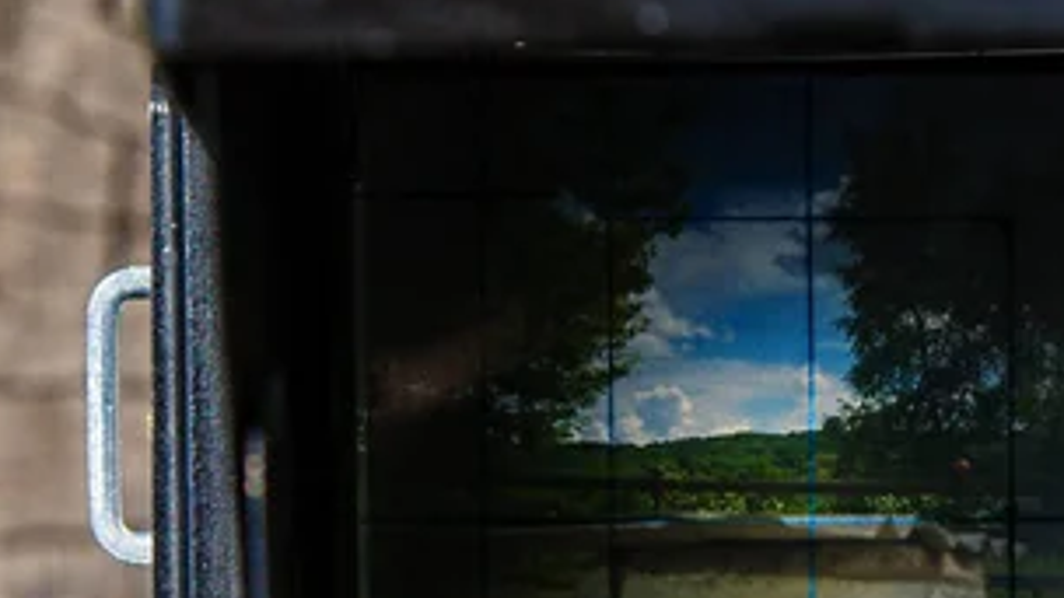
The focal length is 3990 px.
Input: Which is the far one, the spot at x=1027, y=543 or the spot at x=68, y=204?
Output: spot at x=68, y=204
Input: From this vantage point, how far off is the metal latch at pixel x=106, y=414 in centimeters?
Output: 25.2
Input: The spot at x=918, y=473 is how far from the camera in centimeters?
Output: 23.2
Input: What's the depth to the spot at x=439, y=396 in centimeters?
Output: 22.9
Input: Length of the straight line joining the metal latch at pixel x=106, y=414 and the spot at x=918, y=473 in centimeters?
Output: 5.4
